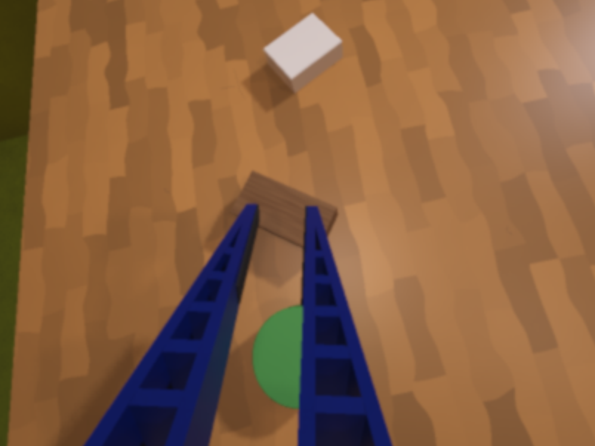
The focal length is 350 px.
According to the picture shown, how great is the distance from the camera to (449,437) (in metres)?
0.17

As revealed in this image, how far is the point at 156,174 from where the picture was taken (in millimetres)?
211

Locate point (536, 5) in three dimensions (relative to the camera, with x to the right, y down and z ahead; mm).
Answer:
(147, -136, 193)

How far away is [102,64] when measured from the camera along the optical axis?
0.23 m

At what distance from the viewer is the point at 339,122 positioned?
0.654ft

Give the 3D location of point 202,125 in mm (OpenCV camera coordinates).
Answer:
(-61, -64, 212)

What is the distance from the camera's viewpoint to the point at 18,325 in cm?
20.8

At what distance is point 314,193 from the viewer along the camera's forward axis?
0.20 meters

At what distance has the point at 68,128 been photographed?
226 mm

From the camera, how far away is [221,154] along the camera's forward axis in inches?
8.14
